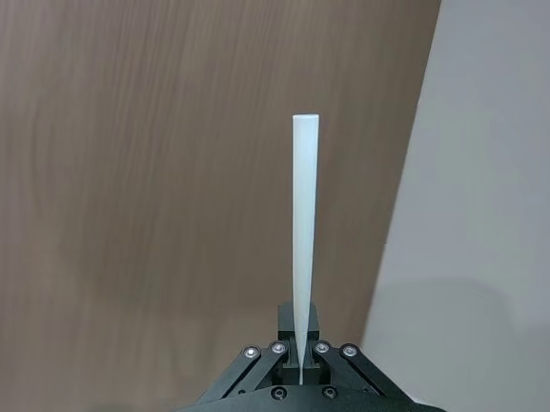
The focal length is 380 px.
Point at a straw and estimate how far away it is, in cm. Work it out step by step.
Location: (302, 248)
Edges: (305, 114), (305, 347)
Size in pixels = 347 − 114 = 233 px
Real size ≈ 9.4 cm
Depth = focal length × real size ÷ size in pixels = 380 × 9.4 ÷ 233 = 15.3 cm
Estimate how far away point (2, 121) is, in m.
0.23
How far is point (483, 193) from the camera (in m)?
0.56
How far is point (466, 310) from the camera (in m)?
0.58
